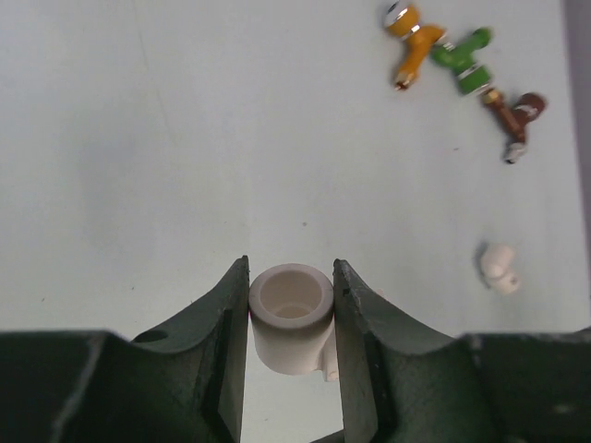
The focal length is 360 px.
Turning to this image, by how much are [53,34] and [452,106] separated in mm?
469

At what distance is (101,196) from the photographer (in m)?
0.33

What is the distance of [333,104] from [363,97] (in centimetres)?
4.4

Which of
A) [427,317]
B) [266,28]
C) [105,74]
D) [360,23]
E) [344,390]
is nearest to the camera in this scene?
[344,390]

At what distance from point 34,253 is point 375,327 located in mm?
335

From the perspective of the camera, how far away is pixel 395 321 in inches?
3.32

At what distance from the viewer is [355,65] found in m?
0.44

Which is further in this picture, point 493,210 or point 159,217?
point 493,210

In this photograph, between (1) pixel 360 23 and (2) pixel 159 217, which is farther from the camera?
(1) pixel 360 23

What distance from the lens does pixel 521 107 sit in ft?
1.72

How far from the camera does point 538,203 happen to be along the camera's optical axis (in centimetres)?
57.0

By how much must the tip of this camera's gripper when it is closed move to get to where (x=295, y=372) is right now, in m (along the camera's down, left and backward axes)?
(0.044, -0.001, -0.001)

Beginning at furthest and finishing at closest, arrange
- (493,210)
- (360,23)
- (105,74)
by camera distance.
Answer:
(493,210)
(360,23)
(105,74)

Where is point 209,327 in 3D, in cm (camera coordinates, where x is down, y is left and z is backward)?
(2.3, 2.0, -8.1)

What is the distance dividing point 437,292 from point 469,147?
8.31 inches

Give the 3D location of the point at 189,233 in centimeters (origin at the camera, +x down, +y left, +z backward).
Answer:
(1.0, 10.9, -36.0)

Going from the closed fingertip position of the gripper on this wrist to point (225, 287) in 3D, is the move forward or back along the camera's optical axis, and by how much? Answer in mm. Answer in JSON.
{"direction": "back", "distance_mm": 41}

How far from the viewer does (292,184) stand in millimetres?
404

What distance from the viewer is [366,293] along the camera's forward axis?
0.11 m

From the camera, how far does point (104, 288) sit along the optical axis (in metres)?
0.33

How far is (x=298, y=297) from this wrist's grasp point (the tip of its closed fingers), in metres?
0.01

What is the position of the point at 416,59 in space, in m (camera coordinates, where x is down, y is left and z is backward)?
(-0.207, -0.147, -0.449)

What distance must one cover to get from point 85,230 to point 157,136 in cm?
11.0

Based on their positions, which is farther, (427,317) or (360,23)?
(427,317)

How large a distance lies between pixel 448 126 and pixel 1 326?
543 millimetres

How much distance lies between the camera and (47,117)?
12.39 inches

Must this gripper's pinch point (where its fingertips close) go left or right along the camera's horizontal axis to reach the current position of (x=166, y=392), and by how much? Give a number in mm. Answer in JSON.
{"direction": "left", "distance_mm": 18}
